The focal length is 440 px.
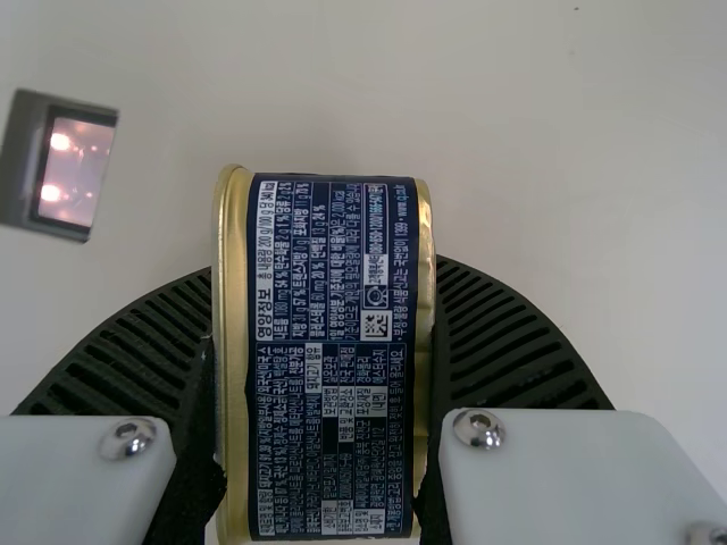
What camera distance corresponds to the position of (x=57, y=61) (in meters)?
0.218

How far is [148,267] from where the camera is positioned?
21.1 centimetres

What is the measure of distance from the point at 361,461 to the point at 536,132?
16.1 centimetres

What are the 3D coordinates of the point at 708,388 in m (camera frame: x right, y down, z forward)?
(0.153, 0.055, 0.195)

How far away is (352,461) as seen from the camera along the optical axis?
0.328 feet

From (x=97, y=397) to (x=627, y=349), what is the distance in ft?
0.660

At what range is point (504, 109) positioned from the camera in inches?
7.75

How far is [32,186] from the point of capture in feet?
0.707

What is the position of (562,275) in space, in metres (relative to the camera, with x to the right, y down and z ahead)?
(0.088, 0.004, 0.194)

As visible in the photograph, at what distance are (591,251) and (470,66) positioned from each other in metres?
0.099

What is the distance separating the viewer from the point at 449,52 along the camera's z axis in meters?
0.200

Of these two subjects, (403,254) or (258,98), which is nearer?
(403,254)

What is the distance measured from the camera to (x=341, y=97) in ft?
0.674

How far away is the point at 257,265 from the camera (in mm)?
97

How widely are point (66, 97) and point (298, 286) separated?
0.648 feet

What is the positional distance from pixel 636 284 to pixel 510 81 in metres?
0.108

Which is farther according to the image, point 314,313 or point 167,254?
point 167,254

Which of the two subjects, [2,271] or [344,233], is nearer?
[344,233]

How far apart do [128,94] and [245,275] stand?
0.560 feet

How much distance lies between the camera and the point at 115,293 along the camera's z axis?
0.212m

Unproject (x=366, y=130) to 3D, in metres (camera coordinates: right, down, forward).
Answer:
(0.001, -0.062, 0.203)
